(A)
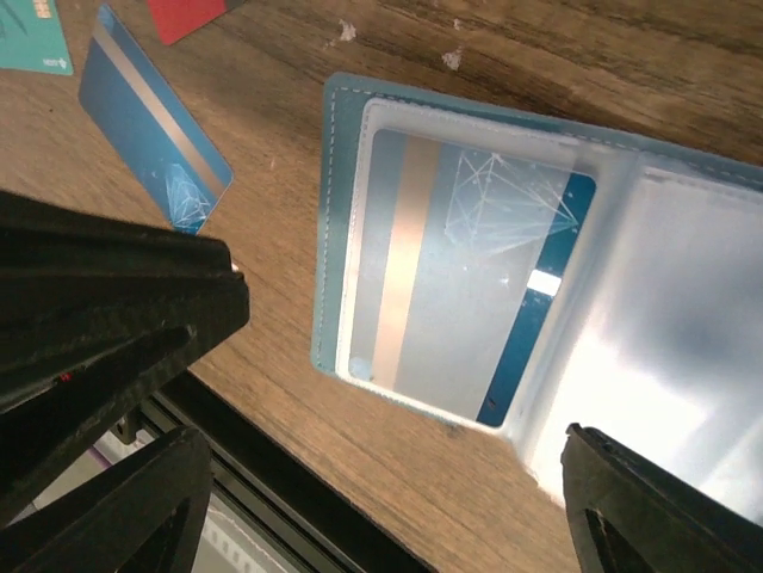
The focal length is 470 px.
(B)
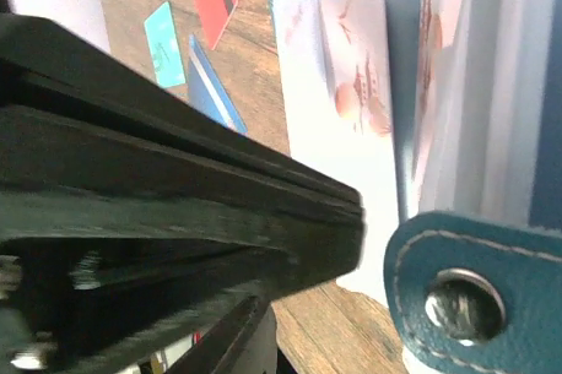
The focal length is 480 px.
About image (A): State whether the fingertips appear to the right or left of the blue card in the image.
right

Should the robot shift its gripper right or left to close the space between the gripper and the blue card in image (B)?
left

